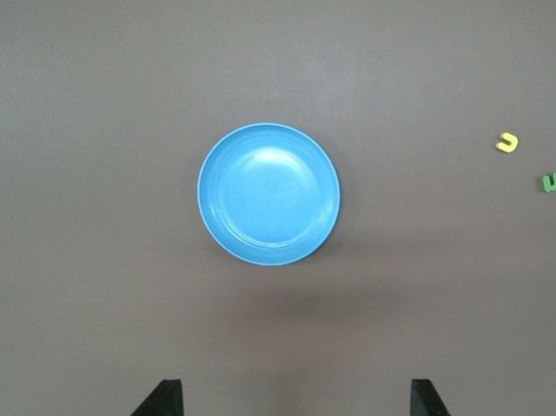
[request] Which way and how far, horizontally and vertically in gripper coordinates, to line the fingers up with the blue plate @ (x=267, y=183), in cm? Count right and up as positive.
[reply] [-6.9, 11.1]
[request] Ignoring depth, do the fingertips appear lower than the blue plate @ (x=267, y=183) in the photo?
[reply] yes
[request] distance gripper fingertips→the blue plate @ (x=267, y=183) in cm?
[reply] 41.4
